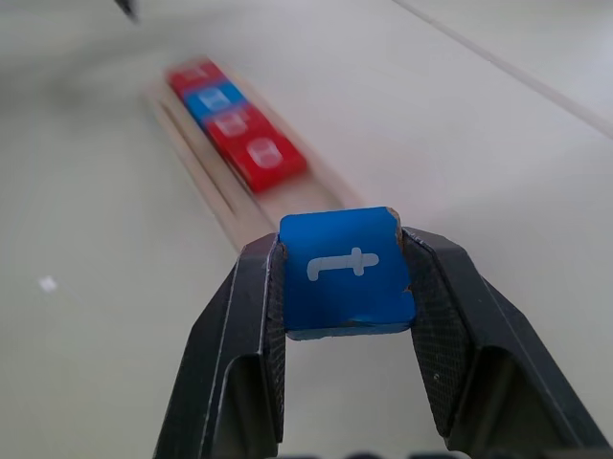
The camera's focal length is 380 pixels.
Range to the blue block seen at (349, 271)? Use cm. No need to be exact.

Measured from the camera, the blue block seen at (349, 271) is 9 cm away.

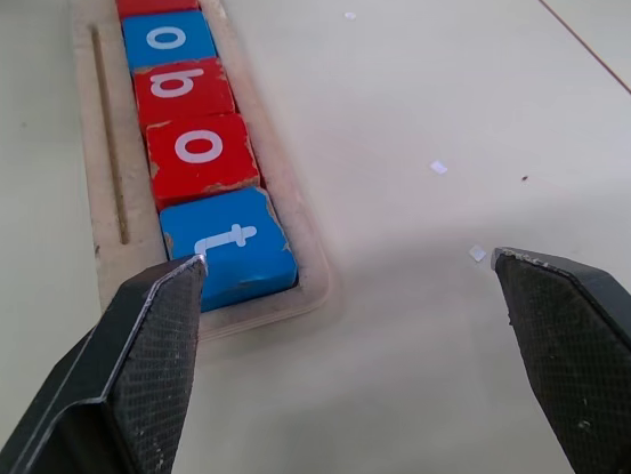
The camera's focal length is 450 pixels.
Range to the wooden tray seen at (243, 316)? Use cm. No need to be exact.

Measured from the camera, the wooden tray seen at (243, 316) is 12 cm away.

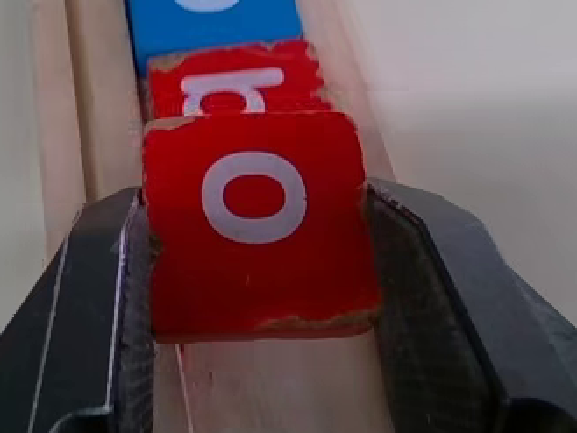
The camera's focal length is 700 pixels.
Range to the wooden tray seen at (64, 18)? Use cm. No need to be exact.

Measured from the camera, the wooden tray seen at (64, 18) is 13 cm away.

